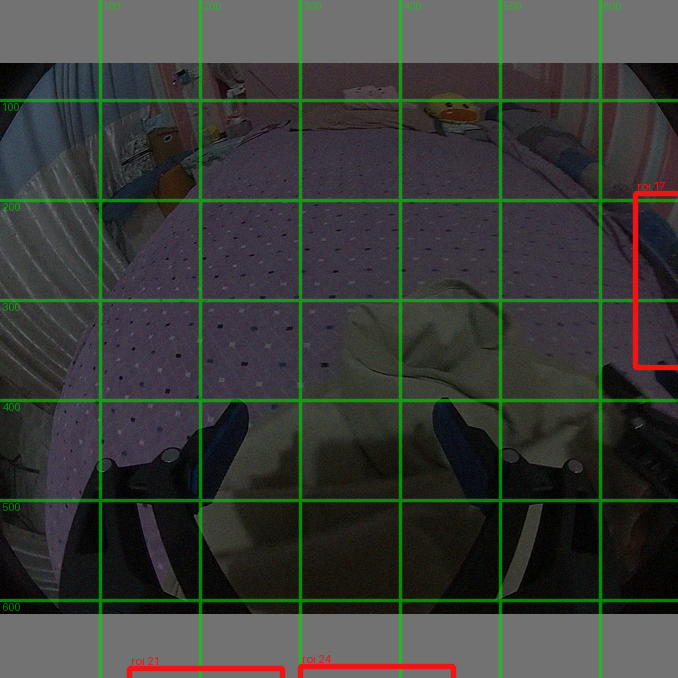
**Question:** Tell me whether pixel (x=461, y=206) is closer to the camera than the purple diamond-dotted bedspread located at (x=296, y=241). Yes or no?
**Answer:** no

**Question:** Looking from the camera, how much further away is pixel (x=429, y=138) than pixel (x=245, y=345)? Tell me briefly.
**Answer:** The depth gap between pixel (x=245, y=345) and the farther pixel (x=429, y=138) is 23.3 in.

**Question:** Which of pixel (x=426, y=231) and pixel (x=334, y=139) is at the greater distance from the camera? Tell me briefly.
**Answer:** Between pixel (x=426, y=231) and pixel (x=334, y=139), the greater distance from the camera belongs to pixel (x=334, y=139).

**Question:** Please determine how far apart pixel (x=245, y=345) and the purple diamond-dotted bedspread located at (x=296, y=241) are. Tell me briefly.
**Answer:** The estimated distance from the purple diamond-dotted bedspread located at (x=296, y=241) to pixel (x=245, y=345) is 8.9 in.

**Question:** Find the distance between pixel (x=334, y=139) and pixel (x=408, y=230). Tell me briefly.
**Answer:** The vector from pixel (x=334, y=139) to pixel (x=408, y=230) has a length of 30.8 in.

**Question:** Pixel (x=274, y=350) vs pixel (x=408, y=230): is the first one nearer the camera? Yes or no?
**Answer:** yes

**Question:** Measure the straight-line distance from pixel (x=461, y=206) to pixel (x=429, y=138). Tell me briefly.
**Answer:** The Euclidean distance from pixel (x=461, y=206) to pixel (x=429, y=138) measures 29.4 in.

